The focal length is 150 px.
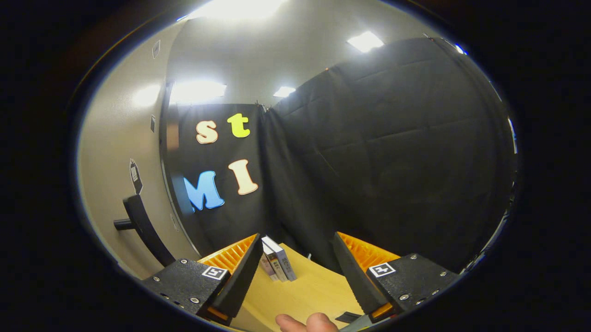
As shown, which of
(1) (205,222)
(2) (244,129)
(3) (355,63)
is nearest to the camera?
(3) (355,63)

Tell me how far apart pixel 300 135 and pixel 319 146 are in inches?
7.30

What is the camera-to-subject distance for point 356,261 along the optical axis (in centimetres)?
8.2

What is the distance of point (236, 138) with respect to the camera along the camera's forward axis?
112.6cm

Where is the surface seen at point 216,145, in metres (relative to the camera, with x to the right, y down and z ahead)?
(-0.622, -0.216, 1.007)

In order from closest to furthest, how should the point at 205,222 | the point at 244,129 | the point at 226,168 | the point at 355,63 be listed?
the point at 355,63 < the point at 205,222 < the point at 226,168 < the point at 244,129

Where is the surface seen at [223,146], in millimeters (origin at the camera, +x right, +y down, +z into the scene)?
(-571, -202, 1041)

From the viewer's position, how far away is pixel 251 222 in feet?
3.122

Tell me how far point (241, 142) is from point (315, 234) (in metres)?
0.980

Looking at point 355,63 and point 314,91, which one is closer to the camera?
point 355,63

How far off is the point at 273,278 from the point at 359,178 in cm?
68.6

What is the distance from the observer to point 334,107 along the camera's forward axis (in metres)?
0.756

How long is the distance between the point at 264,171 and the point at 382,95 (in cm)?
100.8

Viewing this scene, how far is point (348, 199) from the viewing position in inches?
29.95

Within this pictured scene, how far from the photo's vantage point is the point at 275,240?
1004 millimetres

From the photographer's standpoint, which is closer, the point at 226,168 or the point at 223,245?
the point at 223,245

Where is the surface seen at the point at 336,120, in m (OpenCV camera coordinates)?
(0.223, -0.314, 0.760)

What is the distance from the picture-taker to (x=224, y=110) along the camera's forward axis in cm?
114.0

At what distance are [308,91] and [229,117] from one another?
74.1 cm

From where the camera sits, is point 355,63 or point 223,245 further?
point 223,245

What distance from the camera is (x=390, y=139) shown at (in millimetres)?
554

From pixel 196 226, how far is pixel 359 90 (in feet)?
3.532

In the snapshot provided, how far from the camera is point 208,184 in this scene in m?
0.883
